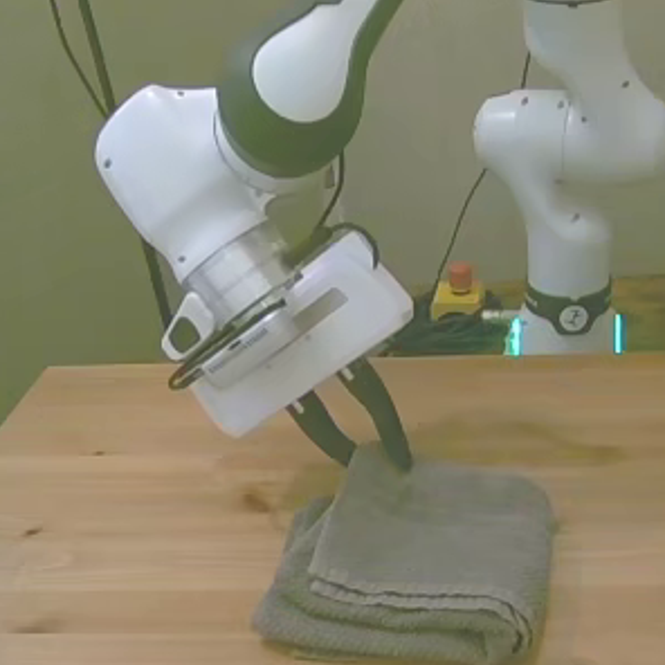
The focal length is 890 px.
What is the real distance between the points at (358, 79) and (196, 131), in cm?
13.8
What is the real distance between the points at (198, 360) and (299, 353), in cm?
8.6
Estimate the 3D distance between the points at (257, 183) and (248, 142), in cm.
7.3
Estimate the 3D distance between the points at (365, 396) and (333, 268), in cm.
10.7
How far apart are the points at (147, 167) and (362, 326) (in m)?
0.193
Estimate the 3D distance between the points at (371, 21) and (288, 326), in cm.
23.0
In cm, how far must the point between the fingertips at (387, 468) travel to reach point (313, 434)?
6.8
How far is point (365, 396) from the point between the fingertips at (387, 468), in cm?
7.1
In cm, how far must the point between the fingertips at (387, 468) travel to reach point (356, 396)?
7.2
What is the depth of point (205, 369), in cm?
72.7
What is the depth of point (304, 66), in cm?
58.9
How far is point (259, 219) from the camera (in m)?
0.679
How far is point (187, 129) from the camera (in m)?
0.659
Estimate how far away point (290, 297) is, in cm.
68.1
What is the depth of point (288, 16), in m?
0.599
